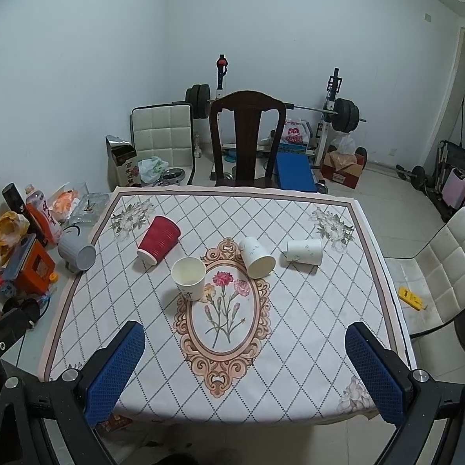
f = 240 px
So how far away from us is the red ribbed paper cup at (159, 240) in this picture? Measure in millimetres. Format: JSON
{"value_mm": 561}
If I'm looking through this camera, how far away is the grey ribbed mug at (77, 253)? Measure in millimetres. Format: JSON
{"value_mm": 505}
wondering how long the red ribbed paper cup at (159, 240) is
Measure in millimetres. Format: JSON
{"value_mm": 135}
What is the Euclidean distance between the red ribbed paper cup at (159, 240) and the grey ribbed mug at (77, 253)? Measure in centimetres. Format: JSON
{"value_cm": 22.6}
